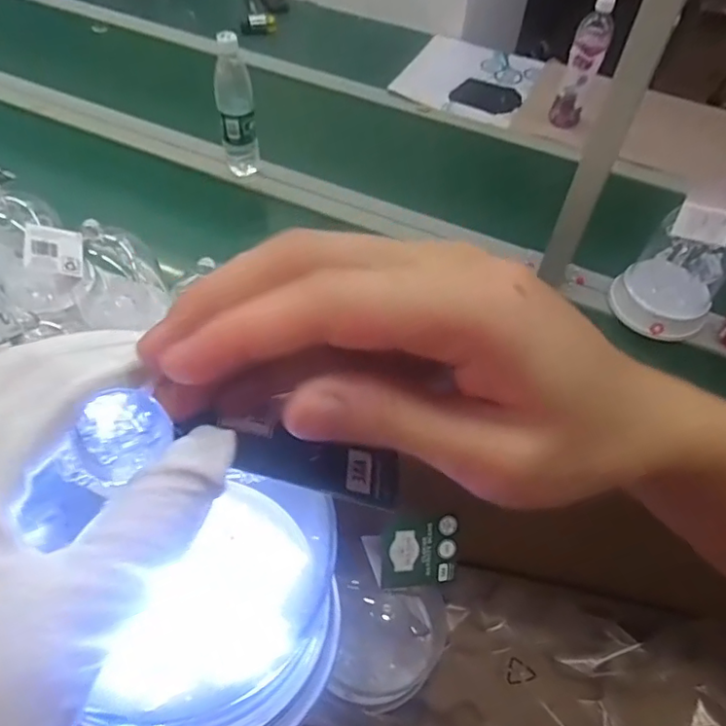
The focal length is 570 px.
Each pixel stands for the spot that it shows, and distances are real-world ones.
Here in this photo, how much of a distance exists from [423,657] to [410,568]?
14.7 centimetres

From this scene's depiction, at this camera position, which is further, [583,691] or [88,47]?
[88,47]

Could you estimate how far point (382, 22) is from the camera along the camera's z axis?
5.288 ft

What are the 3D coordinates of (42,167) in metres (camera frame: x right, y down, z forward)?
(-0.724, -0.421, 1.349)

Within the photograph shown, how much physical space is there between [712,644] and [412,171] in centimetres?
116.7

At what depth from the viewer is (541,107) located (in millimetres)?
1317

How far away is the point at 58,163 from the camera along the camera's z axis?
1.332 meters

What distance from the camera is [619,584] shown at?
0.573 m

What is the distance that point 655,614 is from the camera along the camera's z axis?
59.5 centimetres

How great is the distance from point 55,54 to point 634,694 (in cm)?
189.9

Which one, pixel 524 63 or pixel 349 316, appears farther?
pixel 524 63

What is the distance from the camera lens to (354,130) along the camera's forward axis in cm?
144.1

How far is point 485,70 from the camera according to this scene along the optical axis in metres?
1.443

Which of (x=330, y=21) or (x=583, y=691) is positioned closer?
(x=583, y=691)

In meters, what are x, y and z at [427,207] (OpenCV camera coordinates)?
(0.155, -0.359, 1.469)

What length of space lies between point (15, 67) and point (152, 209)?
73.6 cm

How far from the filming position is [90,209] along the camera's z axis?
138.4 centimetres

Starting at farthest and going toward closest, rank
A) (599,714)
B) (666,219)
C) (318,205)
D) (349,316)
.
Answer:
(318,205)
(666,219)
(599,714)
(349,316)

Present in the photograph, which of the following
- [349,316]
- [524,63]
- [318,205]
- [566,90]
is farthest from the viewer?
[524,63]

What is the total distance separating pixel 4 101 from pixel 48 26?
1.371ft

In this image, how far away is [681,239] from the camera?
0.909m

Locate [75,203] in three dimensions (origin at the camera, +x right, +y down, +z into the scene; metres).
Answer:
(-0.671, -0.353, 1.382)

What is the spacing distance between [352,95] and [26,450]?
139.5 centimetres
